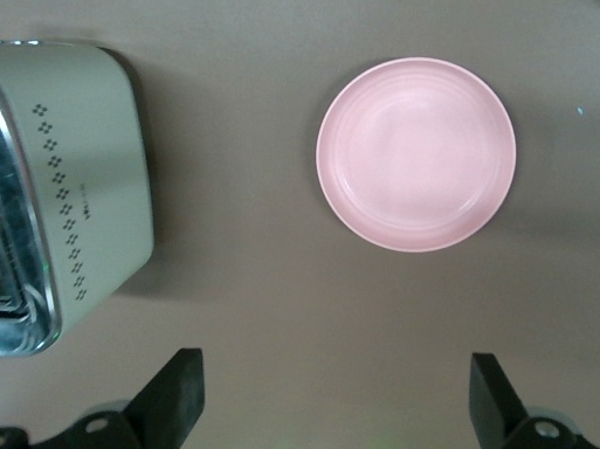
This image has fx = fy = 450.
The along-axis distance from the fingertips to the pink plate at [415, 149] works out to 12.5 inches.
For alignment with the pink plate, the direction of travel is right.
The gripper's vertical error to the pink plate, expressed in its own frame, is 3.7 inches up.
